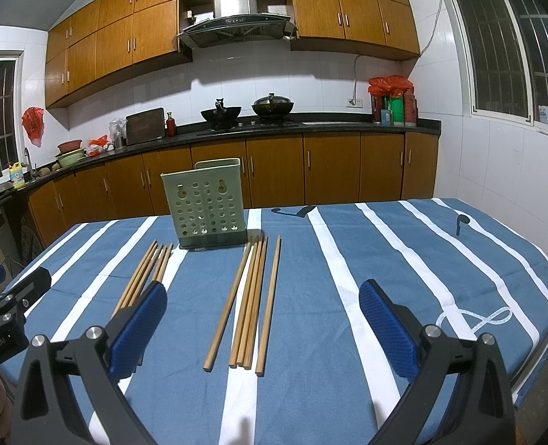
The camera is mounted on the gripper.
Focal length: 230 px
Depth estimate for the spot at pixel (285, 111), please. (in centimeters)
The depth is 162.2 cm.

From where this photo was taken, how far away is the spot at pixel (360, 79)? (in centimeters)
I'd say 180.4 cm.

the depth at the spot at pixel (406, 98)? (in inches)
That's 64.7 in.

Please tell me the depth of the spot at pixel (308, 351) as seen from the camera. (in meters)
That's 0.213 m.

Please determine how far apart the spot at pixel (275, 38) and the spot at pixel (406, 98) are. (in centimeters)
Approximately 129.9 cm.

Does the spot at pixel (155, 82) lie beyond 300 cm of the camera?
no

